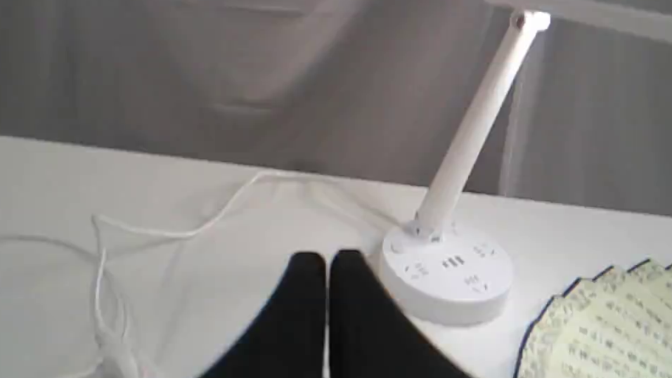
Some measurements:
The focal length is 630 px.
In this picture, how far from the camera is the lamp near (447, 272)? A rough figure will do.
68cm.

In this picture, how far from the camera is the spot at pixel (10, 220)? A rough figure will do.
72cm.

In this picture, how far from the camera is the spot at pixel (360, 98)? A rough figure will do.
162cm.

In this picture, how far from the camera is the spot at pixel (478, 8)? A rough figure will do.
150cm.

